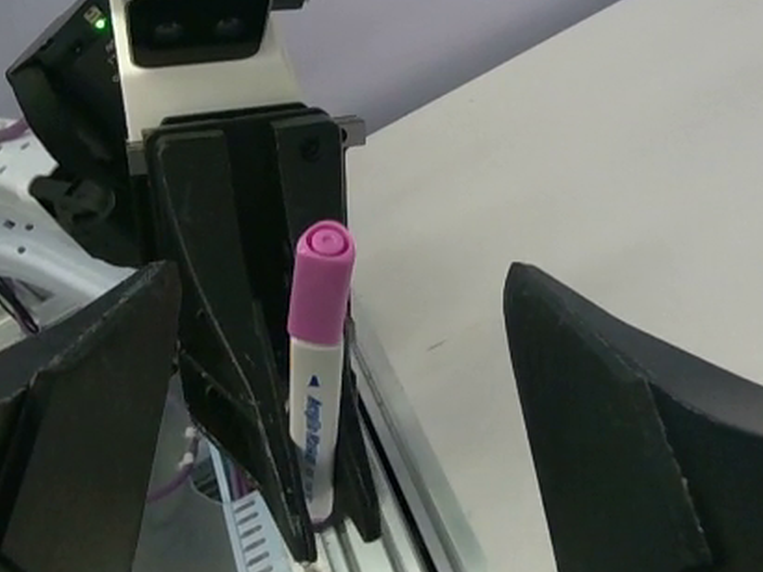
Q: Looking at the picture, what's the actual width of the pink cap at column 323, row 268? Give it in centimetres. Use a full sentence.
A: The pink cap at column 323, row 268 is roughly 1.2 centimetres across.
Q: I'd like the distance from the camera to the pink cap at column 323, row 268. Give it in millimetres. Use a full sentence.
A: Looking through the camera, the pink cap at column 323, row 268 is about 153 millimetres away.
